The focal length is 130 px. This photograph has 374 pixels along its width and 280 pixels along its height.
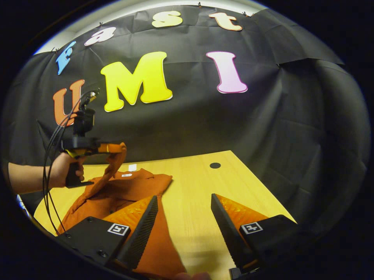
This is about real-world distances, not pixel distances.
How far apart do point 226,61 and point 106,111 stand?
0.700 meters

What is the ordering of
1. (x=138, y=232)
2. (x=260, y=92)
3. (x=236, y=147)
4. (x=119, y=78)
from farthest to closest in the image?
(x=236, y=147) → (x=260, y=92) → (x=119, y=78) → (x=138, y=232)

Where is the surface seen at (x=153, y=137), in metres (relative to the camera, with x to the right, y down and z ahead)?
(-0.177, -0.015, 0.633)

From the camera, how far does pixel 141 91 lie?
531 mm

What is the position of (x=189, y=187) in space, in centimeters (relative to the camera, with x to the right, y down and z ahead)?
(1.2, 20.7, 44.7)

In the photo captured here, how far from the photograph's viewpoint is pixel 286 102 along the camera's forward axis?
1.815 feet

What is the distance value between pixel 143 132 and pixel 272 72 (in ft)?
2.835

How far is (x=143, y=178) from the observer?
0.524 m

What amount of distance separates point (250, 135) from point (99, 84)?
0.936 m

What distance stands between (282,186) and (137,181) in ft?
2.880

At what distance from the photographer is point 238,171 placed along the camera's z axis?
504 mm

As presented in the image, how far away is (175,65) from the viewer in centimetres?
50.6

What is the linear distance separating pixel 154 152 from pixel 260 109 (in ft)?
2.227

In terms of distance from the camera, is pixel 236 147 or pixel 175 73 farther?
pixel 236 147

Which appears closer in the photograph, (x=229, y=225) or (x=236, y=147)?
(x=229, y=225)

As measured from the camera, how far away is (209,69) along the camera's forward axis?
525 millimetres

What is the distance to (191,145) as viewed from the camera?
0.688 meters

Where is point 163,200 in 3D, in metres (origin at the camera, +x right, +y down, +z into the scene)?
(-0.080, 0.239, 0.383)

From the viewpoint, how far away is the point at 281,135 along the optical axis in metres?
0.632

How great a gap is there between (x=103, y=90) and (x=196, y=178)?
2.229 ft

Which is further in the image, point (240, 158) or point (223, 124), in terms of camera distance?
point (240, 158)

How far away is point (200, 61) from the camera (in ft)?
1.671

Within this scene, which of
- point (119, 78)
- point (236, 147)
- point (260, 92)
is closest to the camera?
point (119, 78)
